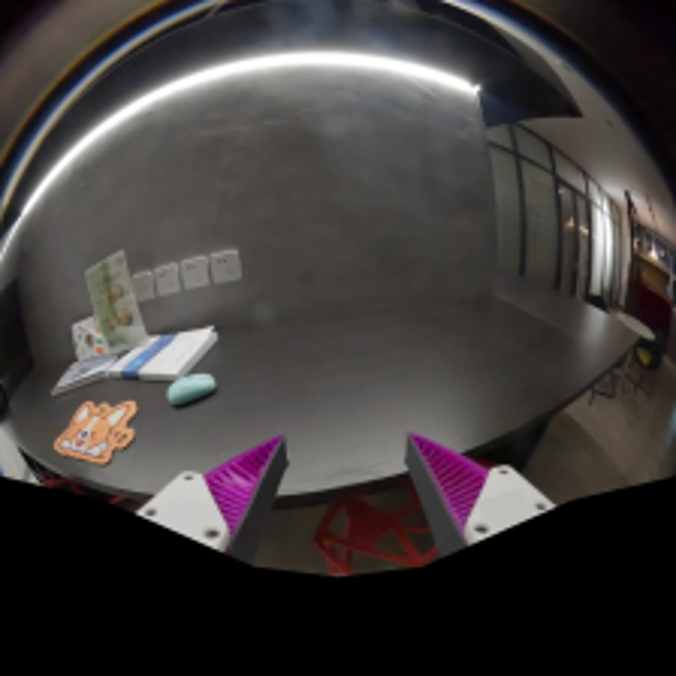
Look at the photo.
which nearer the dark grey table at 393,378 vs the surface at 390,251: The dark grey table at 393,378.
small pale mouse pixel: 194,387
